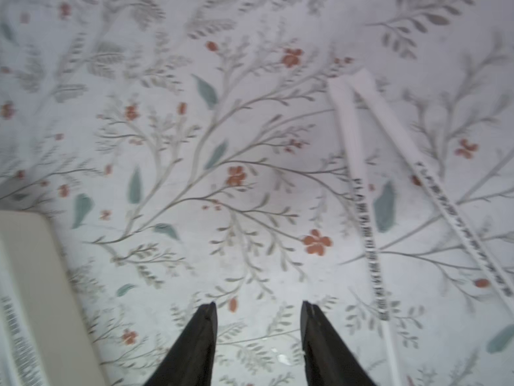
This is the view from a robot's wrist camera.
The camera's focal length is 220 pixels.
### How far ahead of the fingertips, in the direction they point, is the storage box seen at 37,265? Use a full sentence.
For the fingertips to be even with the storage box seen at 37,265, the arm must advance 8 centimetres.

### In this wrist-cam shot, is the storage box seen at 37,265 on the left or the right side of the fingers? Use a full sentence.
To reach the storage box seen at 37,265, the hand has to go left.

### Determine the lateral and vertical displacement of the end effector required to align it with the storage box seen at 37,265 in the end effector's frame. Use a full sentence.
To line the gripper up with the storage box seen at 37,265 in its own frame, it should move 20 centimetres left and 5 centimetres down.

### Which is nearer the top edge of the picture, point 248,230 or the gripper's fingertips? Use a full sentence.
Point 248,230 is nearer the top of the picture than the gripper's fingertips.

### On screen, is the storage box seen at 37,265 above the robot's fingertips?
Yes.

